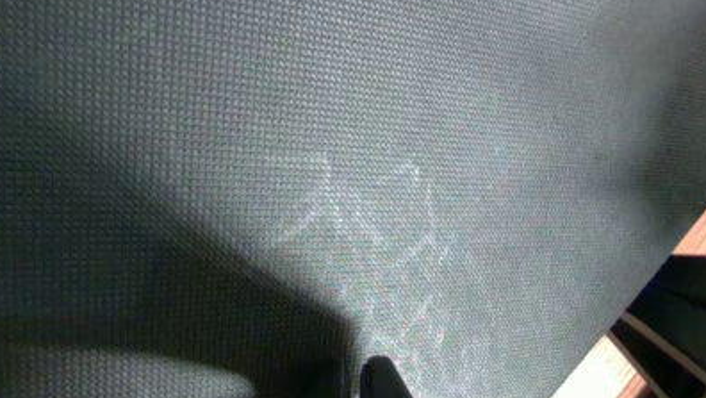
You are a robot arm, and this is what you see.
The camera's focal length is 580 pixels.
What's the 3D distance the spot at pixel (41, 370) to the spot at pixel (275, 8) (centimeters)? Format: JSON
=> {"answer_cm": 5.3}
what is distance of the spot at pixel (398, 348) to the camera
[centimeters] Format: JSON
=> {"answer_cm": 9.8}
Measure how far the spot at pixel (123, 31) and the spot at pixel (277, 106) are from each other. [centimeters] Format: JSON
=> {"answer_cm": 2.1}
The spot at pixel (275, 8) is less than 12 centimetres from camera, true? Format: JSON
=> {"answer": true}
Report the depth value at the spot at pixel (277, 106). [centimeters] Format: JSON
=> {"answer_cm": 7.8}
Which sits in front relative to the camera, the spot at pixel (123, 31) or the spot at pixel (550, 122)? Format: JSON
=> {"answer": "spot at pixel (123, 31)"}
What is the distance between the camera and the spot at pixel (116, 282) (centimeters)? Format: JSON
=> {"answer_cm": 7.1}
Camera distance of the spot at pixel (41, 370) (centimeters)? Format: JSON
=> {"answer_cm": 6.9}
